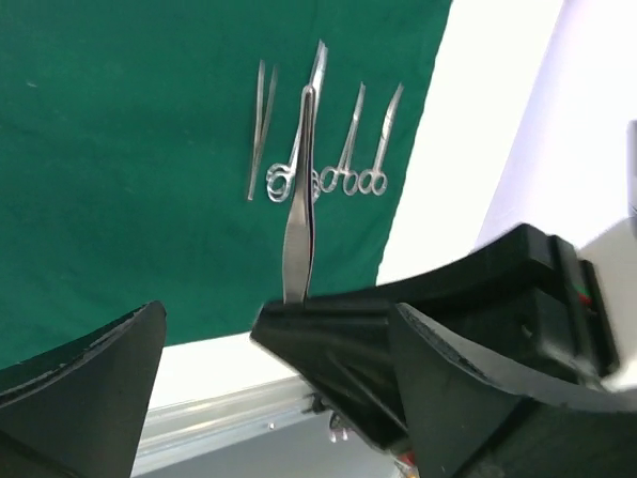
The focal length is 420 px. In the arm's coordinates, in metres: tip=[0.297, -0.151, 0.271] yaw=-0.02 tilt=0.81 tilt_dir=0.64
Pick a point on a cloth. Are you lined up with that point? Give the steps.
Cloth: at (104, 114)
Going straight down, the gripper lands at: (85, 178)
Offset right in the image ≈ 0.022 m
Offset up in the image ≈ 0.046 m
Image right, in the arm's axes = (cos(yaw), sin(yaw)) = (cos(-0.02), sin(-0.02)) = (1.000, -0.020)
Image up, in the arm's axes = (-sin(yaw), cos(yaw)) = (0.020, 1.000)
Move = offset right × image right + offset up × image up = 0.022 × (1.000, -0.020) + 0.046 × (0.020, 1.000) = (0.023, 0.046) m
Goal = tip + move = (0.297, -0.151) + (0.023, 0.046) = (0.320, -0.105) m
Distance to move = √(0.023² + 0.046²) = 0.051 m
Lined up (within 0.02 m)? 0.051 ≥ 0.02, so no
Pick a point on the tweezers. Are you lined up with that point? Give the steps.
Tweezers: at (293, 259)
Going straight down, the gripper lands at: (85, 178)
Offset right in the image ≈ 0.027 m
Offset up in the image ≈ 0.004 m
Image right, in the arm's axes = (cos(yaw), sin(yaw)) = (cos(-0.02), sin(-0.02)) = (1.000, -0.020)
Image up, in the arm's axes = (-sin(yaw), cos(yaw)) = (0.020, 1.000)
Move = offset right × image right + offset up × image up = 0.027 × (1.000, -0.020) + 0.004 × (0.020, 1.000) = (0.027, 0.003) m
Goal = tip + move = (0.297, -0.151) + (0.027, 0.003) = (0.324, -0.148) m
Distance to move = √(0.027² + 0.003²) = 0.027 m
Lined up (within 0.02 m)? 0.027 ≥ 0.02, so no
